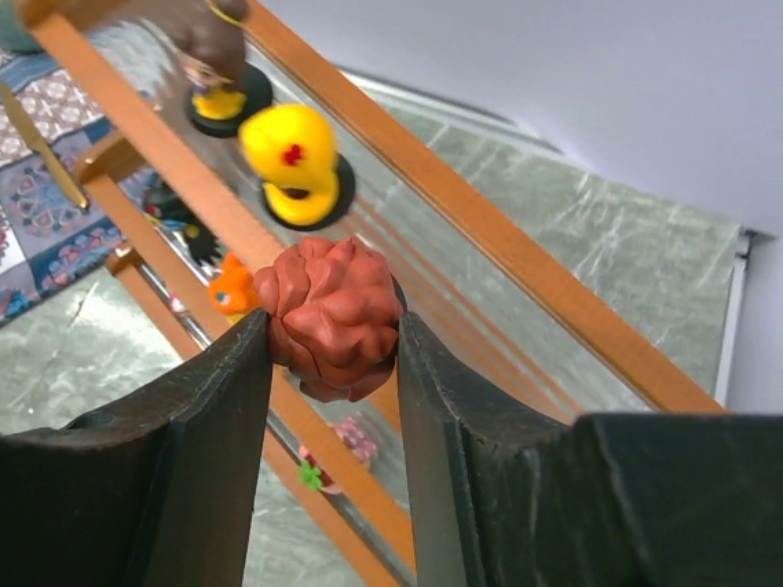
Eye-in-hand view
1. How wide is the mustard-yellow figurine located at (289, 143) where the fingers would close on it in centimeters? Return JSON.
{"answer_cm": 3.2}
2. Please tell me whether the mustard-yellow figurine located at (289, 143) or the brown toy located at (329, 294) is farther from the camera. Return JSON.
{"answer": "mustard-yellow figurine"}
